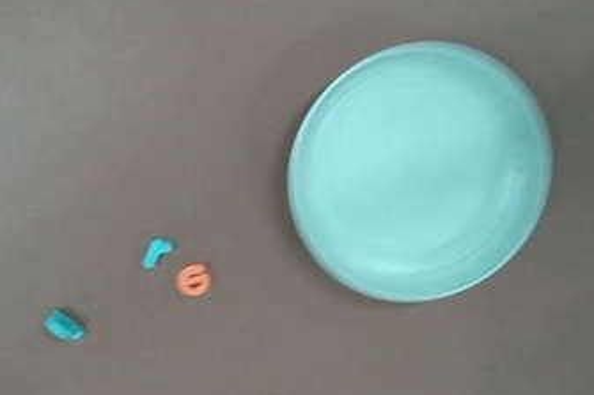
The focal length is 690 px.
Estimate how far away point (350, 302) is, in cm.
57.0
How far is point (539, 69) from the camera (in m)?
0.531
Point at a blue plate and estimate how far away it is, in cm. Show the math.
Pixel: (421, 165)
Endpoints: (323, 268), (515, 76)
Size in pixels = √((515 - 323)² + (268 - 76)²) = 272 px
Actual size ≈ 20.4 cm
Depth = focal length · actual size / size in pixels = 690 · 20.4 / 272 = 51.7 cm
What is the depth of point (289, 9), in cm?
52.2
